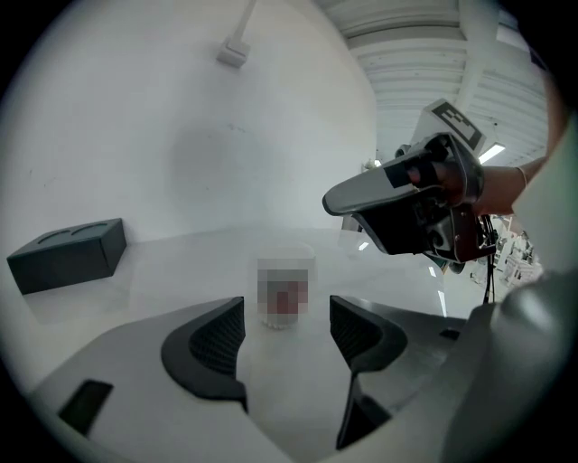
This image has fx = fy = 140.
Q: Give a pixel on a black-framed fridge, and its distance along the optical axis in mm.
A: I can't find the black-framed fridge in this picture.
Q: Of the spot at x=227, y=179 and the container at pixel x=286, y=295, which lies nearer to the camera?
A: The container at pixel x=286, y=295.
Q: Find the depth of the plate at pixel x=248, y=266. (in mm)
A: I don't see a plate.
